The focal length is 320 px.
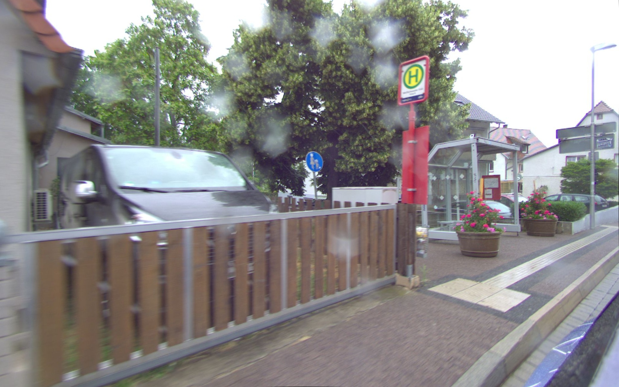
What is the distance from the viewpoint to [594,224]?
11.4 m

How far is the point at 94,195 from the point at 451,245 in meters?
7.16

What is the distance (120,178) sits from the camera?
3.11m

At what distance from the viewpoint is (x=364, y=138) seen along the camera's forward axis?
1019 cm

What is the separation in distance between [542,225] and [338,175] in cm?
842

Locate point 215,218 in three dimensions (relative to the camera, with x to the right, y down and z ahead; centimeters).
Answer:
(-72, 22, 256)

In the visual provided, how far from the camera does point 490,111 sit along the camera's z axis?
27.9m

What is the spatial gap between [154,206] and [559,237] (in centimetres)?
1002

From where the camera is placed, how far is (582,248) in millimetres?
7014

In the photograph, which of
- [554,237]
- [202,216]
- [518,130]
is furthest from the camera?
[518,130]

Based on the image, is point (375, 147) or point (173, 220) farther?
point (375, 147)

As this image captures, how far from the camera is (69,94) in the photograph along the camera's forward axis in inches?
168

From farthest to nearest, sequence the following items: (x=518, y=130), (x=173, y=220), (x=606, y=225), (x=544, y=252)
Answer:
(x=518, y=130), (x=606, y=225), (x=544, y=252), (x=173, y=220)

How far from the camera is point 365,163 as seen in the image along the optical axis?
1028cm

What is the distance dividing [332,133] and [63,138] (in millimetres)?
11121

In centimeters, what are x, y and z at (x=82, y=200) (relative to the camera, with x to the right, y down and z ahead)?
(-232, 11, 332)

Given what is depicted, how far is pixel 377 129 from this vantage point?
10176 mm

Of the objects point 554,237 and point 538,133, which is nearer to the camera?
point 554,237

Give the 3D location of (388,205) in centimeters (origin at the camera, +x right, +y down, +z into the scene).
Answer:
(109, 20, 419)

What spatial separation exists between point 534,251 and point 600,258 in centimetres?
108

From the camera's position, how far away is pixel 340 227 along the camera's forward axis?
528 cm

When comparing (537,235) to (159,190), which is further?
(537,235)

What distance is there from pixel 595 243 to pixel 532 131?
50.4m
